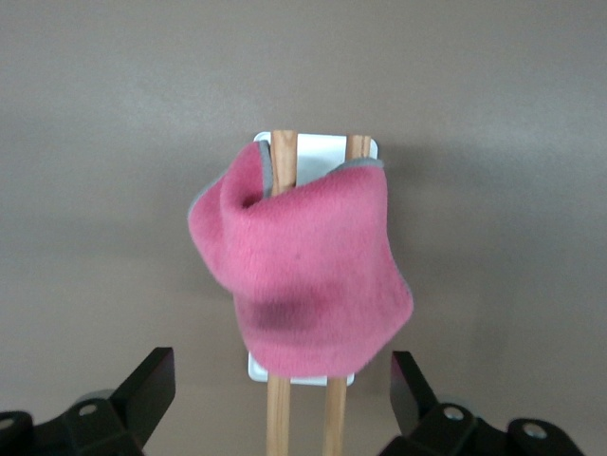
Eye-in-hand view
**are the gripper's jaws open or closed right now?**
they're open

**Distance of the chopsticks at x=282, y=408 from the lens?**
~0.230 m

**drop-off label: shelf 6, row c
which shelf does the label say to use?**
shelf 6

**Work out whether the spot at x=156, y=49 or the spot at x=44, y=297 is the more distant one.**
the spot at x=44, y=297

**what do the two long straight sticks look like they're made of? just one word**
wood

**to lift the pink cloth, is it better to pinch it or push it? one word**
pinch

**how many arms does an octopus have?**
eight arms

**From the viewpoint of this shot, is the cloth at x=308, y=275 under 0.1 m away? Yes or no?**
no

